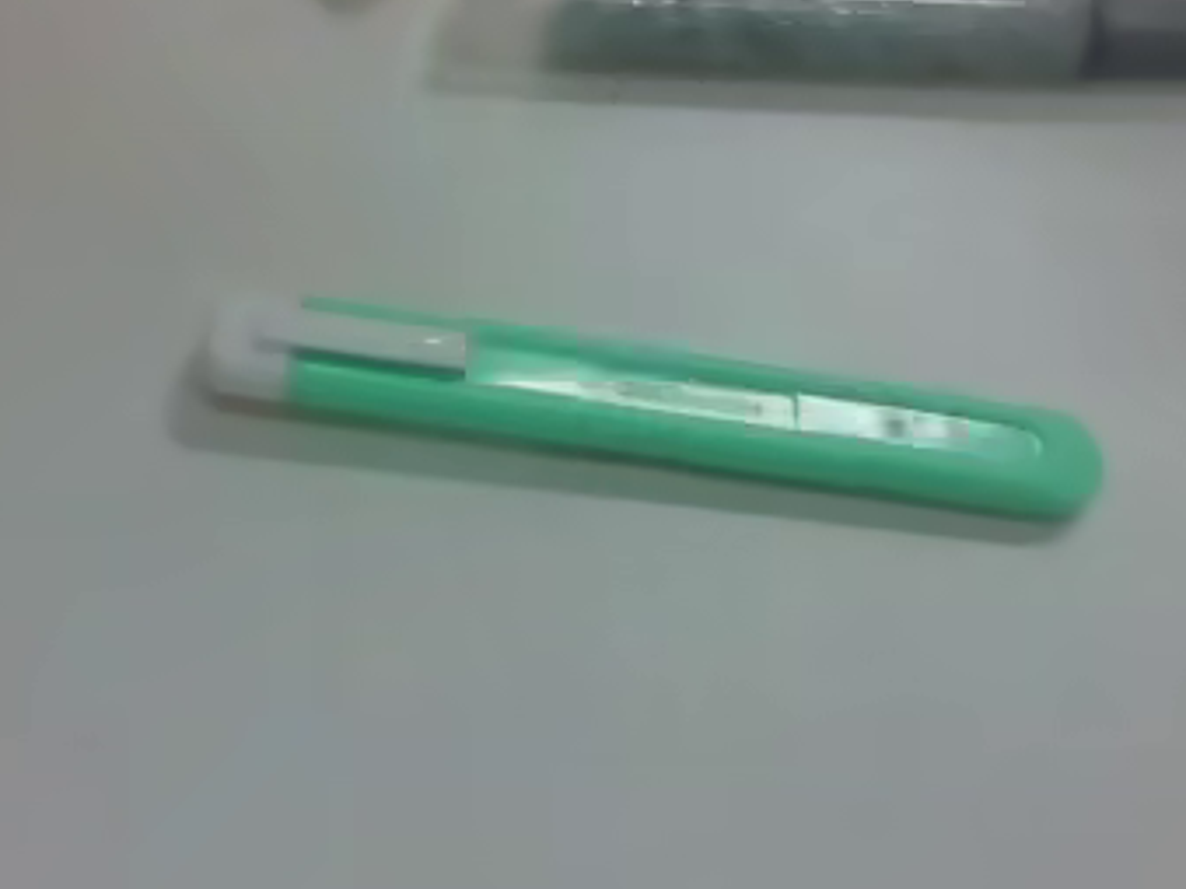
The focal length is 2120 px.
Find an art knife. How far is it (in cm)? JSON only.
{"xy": [652, 404], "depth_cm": 29.5}
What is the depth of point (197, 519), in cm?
29.4
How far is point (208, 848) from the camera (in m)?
0.276
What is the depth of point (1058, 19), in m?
0.324
